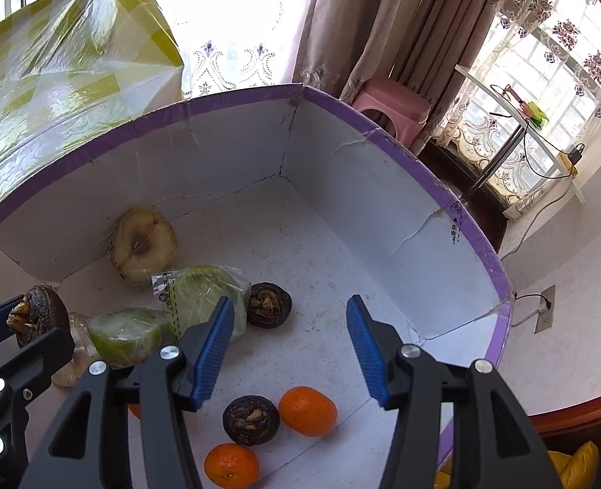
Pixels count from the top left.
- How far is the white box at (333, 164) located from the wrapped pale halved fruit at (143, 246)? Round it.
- Around 18 centimeters.
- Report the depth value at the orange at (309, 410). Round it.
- Around 14 centimeters.
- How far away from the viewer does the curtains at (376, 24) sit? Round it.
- Around 61 centimeters.
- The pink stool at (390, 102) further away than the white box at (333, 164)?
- Yes.
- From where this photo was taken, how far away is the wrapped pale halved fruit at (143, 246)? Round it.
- Around 18 centimeters.
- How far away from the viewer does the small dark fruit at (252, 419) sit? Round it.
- Around 14 centimeters.
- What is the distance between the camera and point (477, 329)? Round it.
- Around 15 centimeters.
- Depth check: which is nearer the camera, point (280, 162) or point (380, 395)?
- Point (380, 395).
